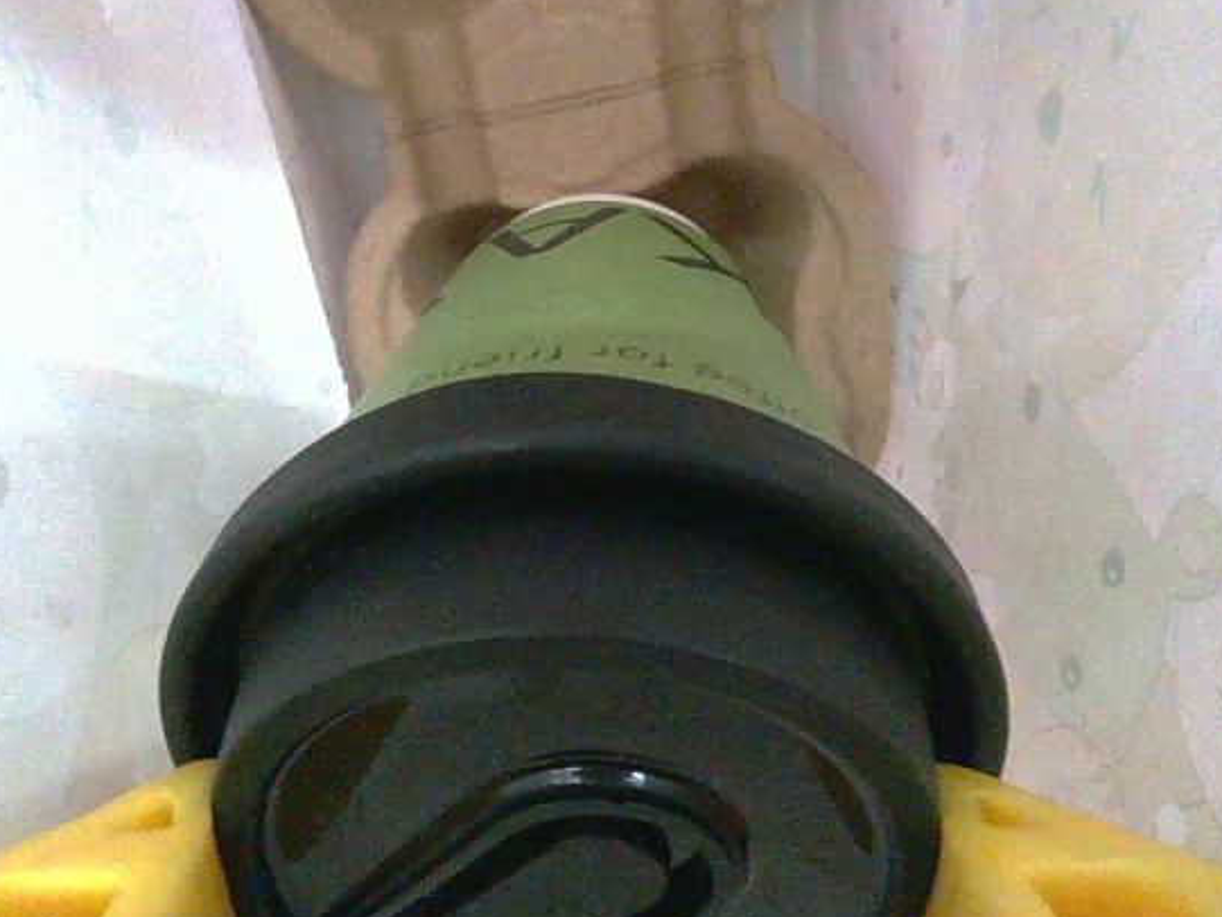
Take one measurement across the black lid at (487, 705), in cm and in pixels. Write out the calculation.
Actual size ≈ 8.5 cm
Endpoints: (163, 708), (1003, 701)
Size in pixels = √((1003 - 163)² + (708 - 701)²) = 840 px
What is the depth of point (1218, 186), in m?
0.09
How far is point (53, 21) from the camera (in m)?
0.11
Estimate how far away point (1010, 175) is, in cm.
13.2
